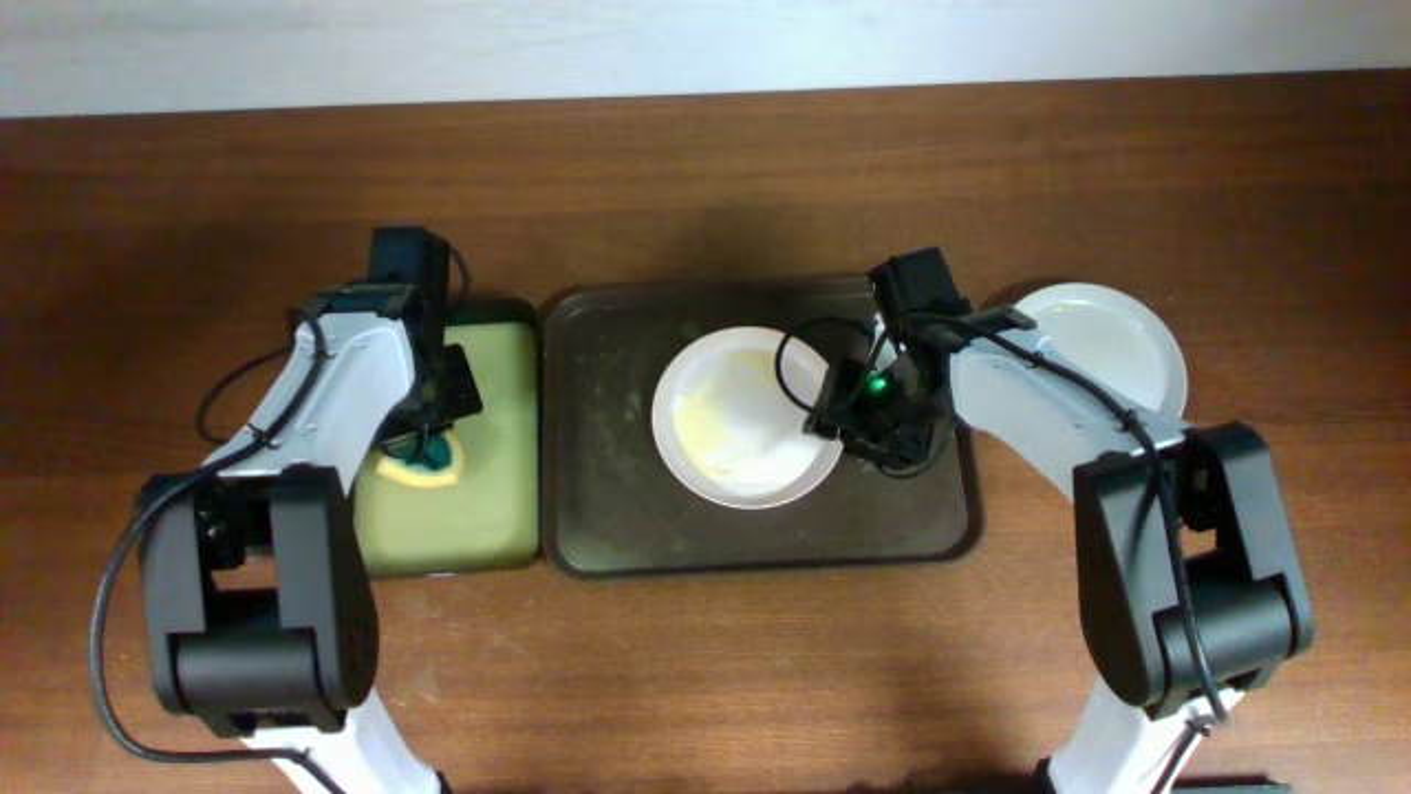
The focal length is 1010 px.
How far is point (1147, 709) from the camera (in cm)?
51.8
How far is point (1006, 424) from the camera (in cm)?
63.0
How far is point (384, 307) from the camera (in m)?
0.649
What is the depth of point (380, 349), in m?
0.614
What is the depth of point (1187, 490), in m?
0.525
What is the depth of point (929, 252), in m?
0.766
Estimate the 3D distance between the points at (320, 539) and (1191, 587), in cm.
42.1
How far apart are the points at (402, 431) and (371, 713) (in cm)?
29.1
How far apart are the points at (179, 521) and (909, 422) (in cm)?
53.2
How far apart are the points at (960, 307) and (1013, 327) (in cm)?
8.0
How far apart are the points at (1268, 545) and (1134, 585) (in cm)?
7.1
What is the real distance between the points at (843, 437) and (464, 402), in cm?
32.1
